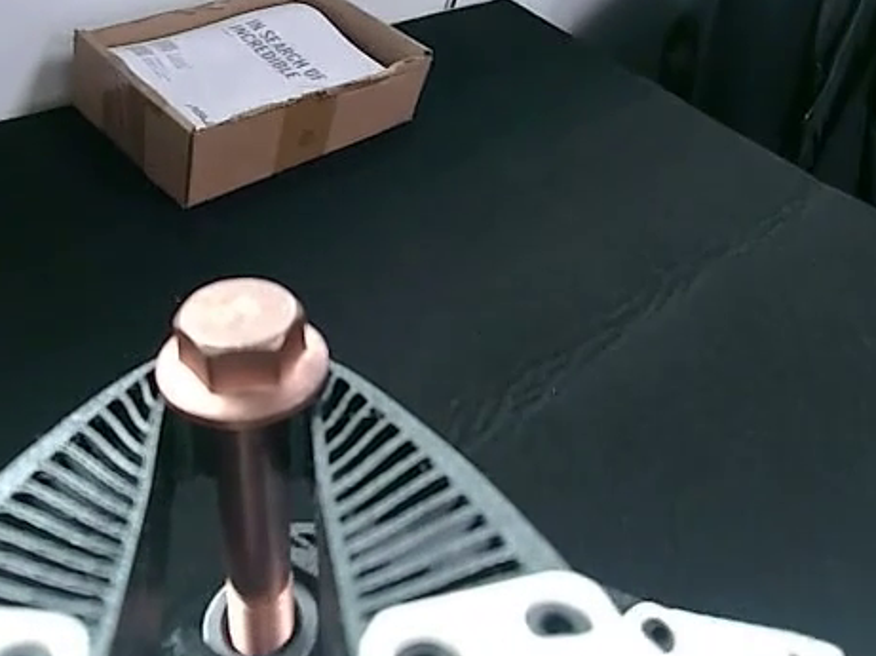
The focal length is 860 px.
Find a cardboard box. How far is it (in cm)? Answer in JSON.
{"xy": [204, 162], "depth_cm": 42.9}
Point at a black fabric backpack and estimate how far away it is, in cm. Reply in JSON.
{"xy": [808, 56], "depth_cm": 83.6}
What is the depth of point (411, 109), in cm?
54.8
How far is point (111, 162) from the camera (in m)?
0.473
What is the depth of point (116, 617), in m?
0.078
